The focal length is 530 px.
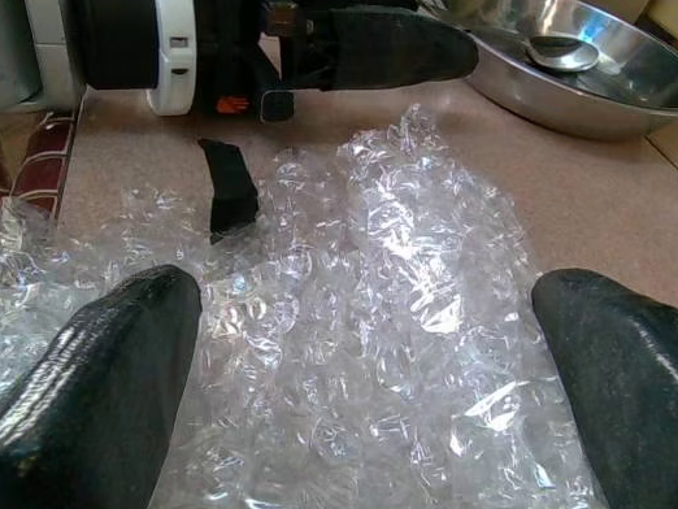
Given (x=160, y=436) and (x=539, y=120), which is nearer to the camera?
(x=160, y=436)

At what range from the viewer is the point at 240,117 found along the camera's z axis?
21.4 cm

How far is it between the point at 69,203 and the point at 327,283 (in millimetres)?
99

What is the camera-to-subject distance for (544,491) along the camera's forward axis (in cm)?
7.8

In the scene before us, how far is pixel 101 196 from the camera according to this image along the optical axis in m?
0.166

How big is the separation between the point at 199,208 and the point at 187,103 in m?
0.043

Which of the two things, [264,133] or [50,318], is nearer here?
[50,318]

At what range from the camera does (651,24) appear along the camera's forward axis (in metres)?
0.394

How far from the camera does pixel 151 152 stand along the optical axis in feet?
0.617

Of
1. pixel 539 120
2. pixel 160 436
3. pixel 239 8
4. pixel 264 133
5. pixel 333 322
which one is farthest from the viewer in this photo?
pixel 539 120

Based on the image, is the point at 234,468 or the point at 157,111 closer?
the point at 234,468

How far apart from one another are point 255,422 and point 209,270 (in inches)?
1.86

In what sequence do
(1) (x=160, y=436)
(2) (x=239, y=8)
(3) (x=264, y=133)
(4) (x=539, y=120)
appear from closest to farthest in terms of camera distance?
(1) (x=160, y=436)
(2) (x=239, y=8)
(3) (x=264, y=133)
(4) (x=539, y=120)

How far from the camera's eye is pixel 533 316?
0.099 metres

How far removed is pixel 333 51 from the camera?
0.592 ft

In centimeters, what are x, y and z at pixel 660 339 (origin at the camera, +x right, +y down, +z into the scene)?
(4.2, 1.1, 6.5)

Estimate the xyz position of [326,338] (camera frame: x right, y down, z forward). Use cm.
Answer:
(-0.2, 1.6, 9.9)

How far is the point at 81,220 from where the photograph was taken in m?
0.156

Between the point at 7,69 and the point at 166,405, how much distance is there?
0.447ft

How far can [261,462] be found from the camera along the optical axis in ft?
0.271

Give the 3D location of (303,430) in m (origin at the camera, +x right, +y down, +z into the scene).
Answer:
(-0.006, 0.030, 0.086)

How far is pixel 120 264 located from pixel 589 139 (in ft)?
0.808

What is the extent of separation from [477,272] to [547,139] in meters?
0.185
